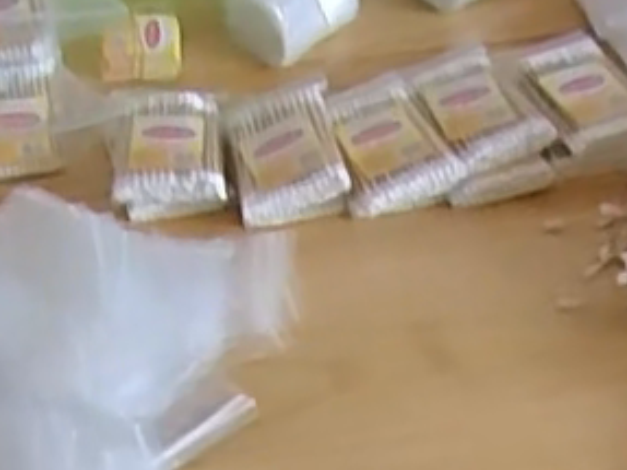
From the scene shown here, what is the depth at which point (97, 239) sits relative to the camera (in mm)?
635

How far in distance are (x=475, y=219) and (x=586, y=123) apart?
0.079m

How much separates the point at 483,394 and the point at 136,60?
0.290m

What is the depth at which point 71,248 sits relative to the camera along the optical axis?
0.629 meters

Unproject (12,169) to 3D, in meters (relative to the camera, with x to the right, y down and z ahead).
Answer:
(-0.168, -0.037, 0.704)

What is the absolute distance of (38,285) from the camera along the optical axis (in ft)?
2.003

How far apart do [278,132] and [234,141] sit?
2.7cm

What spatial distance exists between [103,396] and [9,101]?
0.184 metres

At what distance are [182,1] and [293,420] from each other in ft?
1.332

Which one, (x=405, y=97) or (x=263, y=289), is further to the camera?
(x=405, y=97)

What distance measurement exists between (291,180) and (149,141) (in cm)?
8.0

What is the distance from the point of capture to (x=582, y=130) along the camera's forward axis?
2.323ft

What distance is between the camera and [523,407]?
612 millimetres

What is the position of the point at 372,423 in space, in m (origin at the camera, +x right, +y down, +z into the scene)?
(0.026, 0.085, 0.597)

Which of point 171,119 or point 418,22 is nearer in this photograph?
point 171,119

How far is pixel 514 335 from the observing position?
64.3 cm

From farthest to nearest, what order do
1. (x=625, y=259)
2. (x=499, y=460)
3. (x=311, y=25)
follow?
(x=311, y=25), (x=625, y=259), (x=499, y=460)

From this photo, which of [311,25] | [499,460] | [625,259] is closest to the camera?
[499,460]

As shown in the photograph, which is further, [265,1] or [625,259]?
[265,1]

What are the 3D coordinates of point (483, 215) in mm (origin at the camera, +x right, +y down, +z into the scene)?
(89, -11, 703)

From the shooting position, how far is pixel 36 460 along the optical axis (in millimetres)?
550

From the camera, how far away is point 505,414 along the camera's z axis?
0.607 m

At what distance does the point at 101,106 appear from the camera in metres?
0.697
